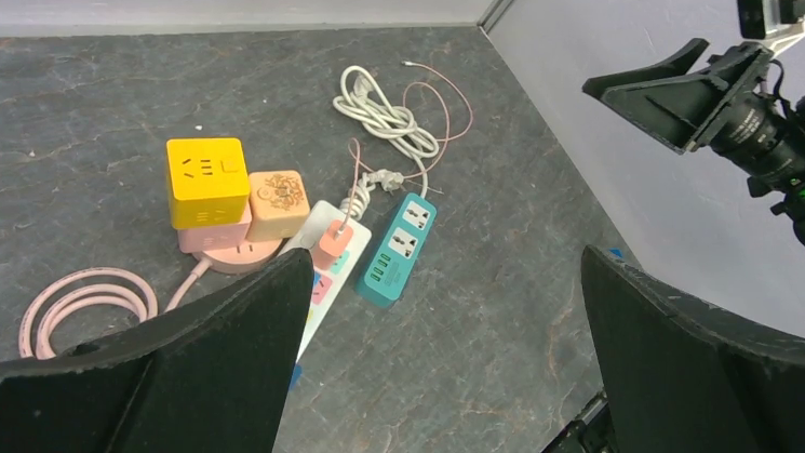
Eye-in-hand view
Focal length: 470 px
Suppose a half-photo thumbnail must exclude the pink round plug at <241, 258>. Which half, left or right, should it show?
right
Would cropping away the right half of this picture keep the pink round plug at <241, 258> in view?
yes
